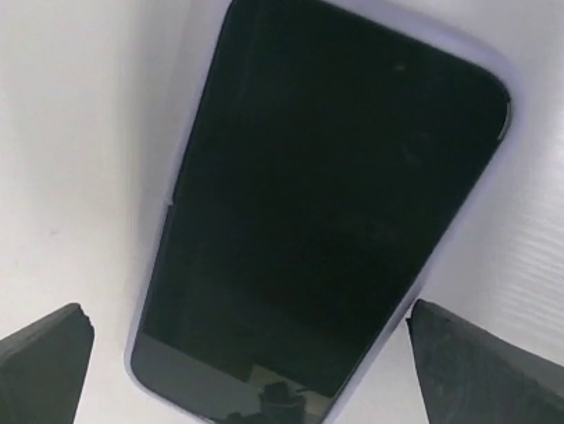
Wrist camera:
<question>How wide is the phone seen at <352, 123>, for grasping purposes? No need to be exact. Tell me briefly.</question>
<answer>3 inches or so.</answer>
